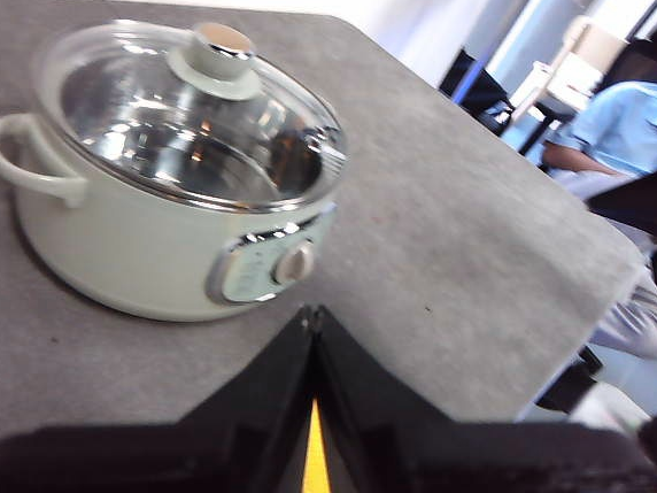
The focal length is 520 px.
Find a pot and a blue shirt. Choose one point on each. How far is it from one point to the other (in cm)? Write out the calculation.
Pot: pixel (110, 241), depth ≈ 33.8 cm
Blue shirt: pixel (615, 136), depth ≈ 156.5 cm
Difference in the image plane ≈ 106.4 cm
Depth difference = 156.5 − 33.8 = 122.7 cm
Straight-line distance = √(difference in the image plane² + depth difference²) = √(106.4² + 122.7²) = 162.4 cm
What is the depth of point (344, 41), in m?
1.068
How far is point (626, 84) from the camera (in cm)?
152.9
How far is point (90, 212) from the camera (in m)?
0.329
